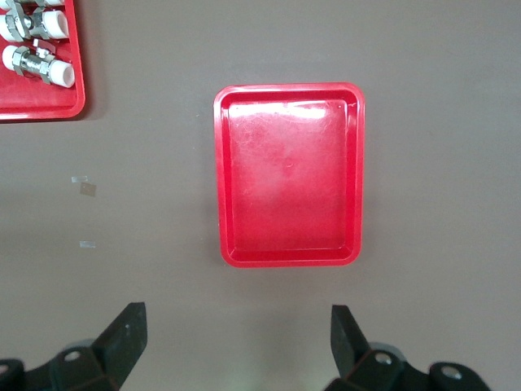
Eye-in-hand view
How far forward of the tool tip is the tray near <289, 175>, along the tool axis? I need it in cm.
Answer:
About 43.8 centimetres, forward only.
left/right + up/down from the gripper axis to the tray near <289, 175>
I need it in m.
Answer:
Go 0.065 metres to the right and 0.049 metres up.
